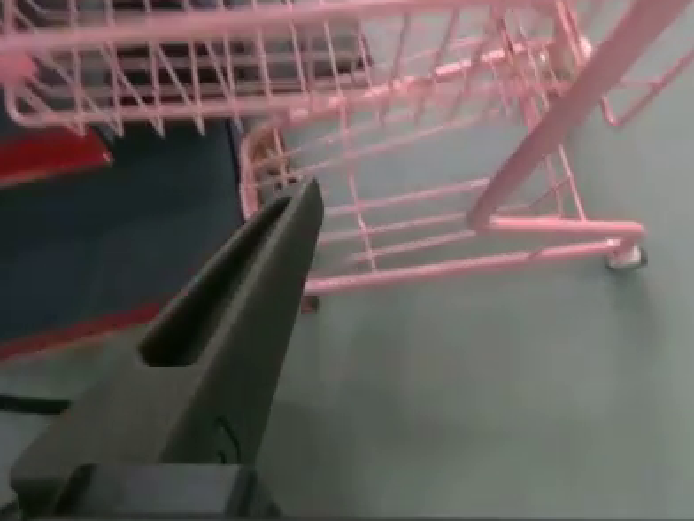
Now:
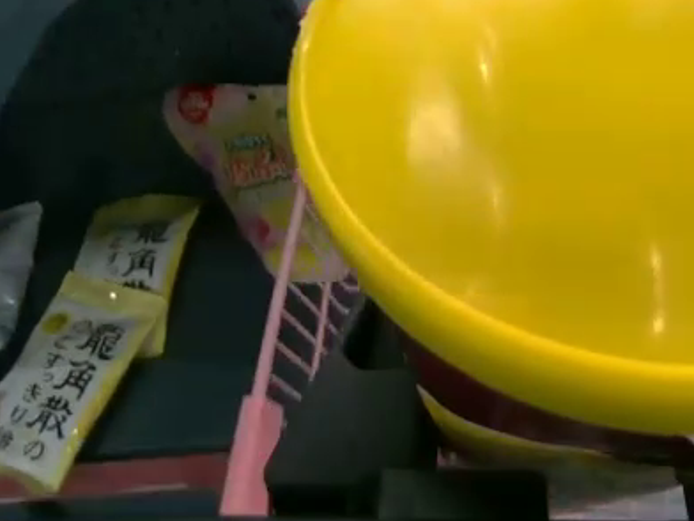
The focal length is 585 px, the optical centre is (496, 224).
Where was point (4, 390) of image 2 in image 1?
out of view
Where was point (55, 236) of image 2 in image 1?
out of view
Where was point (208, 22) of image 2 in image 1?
out of view
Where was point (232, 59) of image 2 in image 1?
out of view
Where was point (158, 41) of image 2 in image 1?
out of view
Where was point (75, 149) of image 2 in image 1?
out of view
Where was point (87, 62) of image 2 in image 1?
out of view
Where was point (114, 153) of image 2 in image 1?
out of view
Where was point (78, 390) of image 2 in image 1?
out of view
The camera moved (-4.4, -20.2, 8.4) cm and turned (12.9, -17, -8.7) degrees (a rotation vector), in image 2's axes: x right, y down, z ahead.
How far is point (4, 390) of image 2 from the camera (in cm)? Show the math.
Match in image 1: out of view, so can't triangulate
Depth ≈ 56.4 cm
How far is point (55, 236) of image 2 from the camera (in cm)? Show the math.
Match in image 1: out of view, so can't triangulate
Depth ≈ 68.3 cm
